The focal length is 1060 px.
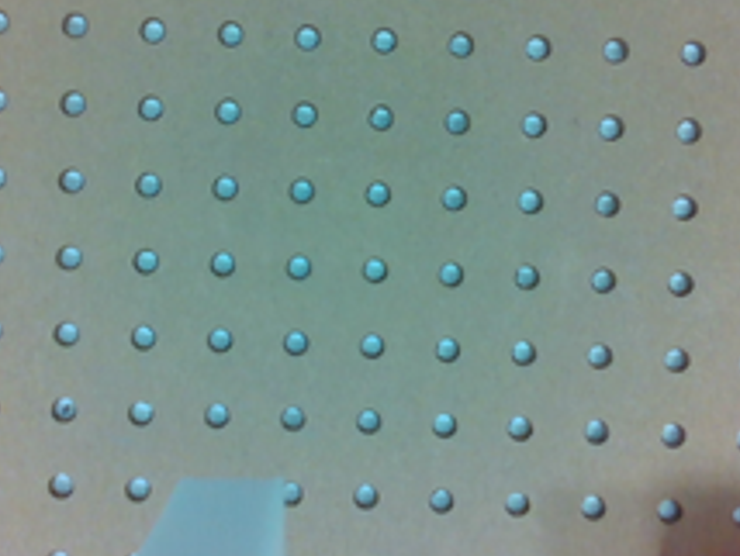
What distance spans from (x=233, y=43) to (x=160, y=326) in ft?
0.319

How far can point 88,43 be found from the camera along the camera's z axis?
1.128 feet

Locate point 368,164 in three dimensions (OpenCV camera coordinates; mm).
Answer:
(-1, -38, 351)

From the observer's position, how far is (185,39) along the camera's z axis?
0.345 meters

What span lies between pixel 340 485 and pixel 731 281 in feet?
0.482

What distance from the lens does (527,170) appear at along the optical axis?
353mm

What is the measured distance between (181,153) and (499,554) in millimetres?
171

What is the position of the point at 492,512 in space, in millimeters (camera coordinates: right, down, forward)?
(41, 79, 361)

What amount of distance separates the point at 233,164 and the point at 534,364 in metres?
0.121

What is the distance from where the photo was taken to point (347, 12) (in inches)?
13.63

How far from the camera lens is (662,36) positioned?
351 mm

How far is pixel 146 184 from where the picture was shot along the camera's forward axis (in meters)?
0.350

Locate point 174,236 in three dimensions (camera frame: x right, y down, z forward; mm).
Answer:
(-65, -14, 350)

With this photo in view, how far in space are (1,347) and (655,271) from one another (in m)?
0.218

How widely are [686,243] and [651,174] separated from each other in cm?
2.6

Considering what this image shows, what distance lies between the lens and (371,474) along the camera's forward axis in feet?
1.177

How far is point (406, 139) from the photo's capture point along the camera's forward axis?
35.0cm

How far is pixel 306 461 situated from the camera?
1.173 feet
